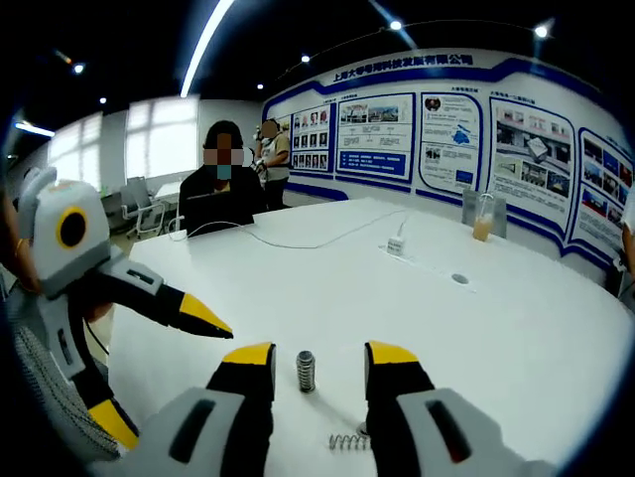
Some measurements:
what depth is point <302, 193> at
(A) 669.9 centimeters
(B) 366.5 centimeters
B
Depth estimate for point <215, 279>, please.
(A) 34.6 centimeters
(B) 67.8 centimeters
A
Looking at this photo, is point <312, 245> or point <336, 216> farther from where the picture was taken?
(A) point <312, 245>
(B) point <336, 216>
B
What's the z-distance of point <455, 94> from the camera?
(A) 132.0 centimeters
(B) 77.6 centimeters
A
